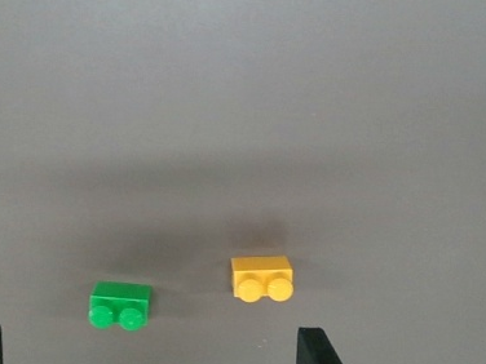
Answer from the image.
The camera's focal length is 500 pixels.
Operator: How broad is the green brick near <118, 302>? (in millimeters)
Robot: 44 mm
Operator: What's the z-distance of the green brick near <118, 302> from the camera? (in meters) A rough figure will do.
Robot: 0.54 m
